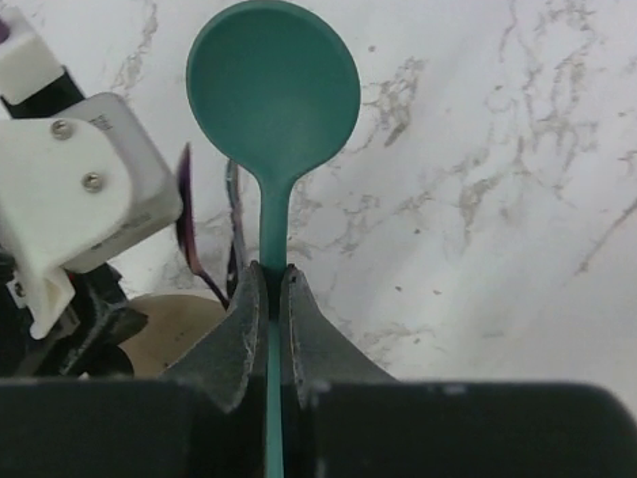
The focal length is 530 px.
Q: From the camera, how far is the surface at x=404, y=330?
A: Roughly 33.3 centimeters
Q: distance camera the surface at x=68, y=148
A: Roughly 14.3 centimeters
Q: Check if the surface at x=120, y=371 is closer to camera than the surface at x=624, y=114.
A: Yes
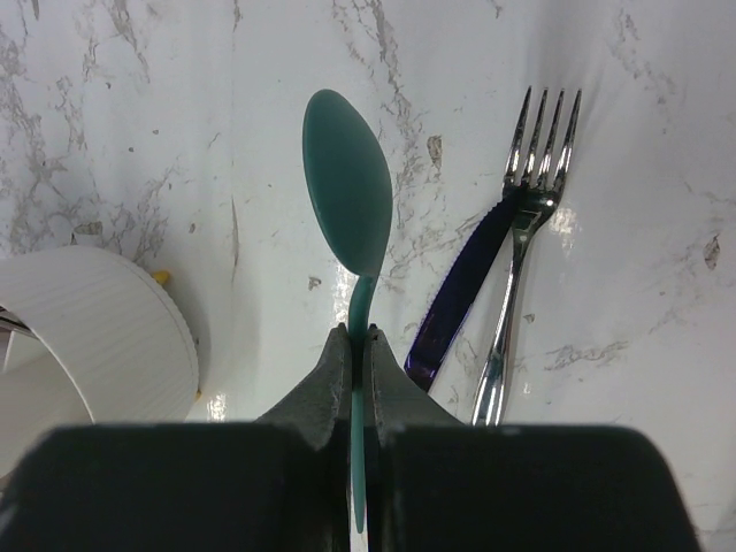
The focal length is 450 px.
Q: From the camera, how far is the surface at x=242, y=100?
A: Roughly 23.9 centimeters
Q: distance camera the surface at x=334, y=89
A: Roughly 22.1 centimeters
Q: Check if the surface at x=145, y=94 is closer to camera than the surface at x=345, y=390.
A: No
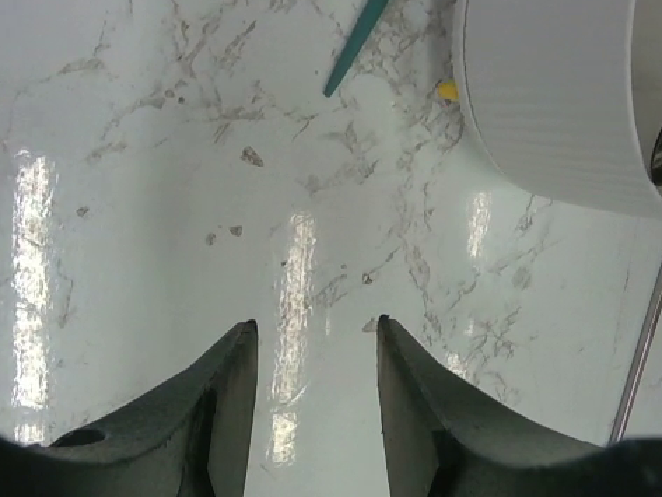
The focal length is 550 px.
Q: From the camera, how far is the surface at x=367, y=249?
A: Roughly 27.4 centimeters
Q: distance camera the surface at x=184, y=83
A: Roughly 23.3 centimeters
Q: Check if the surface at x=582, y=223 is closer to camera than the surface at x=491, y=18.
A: No
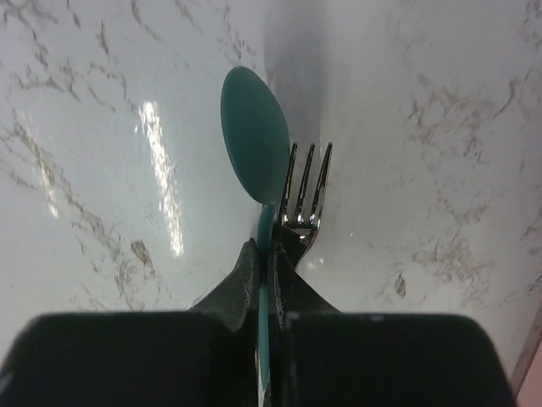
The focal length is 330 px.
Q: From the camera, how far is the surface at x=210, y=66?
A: Roughly 12.3 centimeters
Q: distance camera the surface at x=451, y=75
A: Roughly 12.3 centimeters
